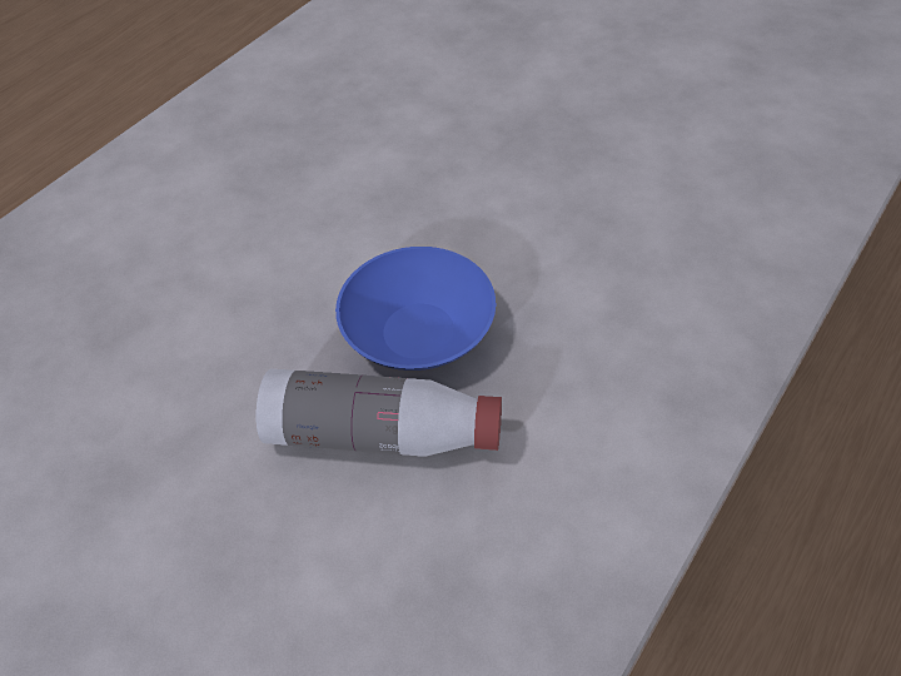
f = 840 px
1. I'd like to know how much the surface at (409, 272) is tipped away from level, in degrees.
46°
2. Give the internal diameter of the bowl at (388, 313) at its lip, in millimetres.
95 millimeters
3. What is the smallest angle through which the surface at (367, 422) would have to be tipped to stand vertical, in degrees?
44°
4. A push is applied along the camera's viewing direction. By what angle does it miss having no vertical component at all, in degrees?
52°
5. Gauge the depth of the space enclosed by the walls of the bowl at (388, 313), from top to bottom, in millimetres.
27 millimeters
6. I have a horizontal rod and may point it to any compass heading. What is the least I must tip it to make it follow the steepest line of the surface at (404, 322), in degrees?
0°
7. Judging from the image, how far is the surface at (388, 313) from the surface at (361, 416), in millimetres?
110 millimeters
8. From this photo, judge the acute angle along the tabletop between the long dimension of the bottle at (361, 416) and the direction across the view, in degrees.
7°
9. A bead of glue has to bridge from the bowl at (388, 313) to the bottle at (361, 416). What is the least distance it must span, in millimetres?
8 millimeters
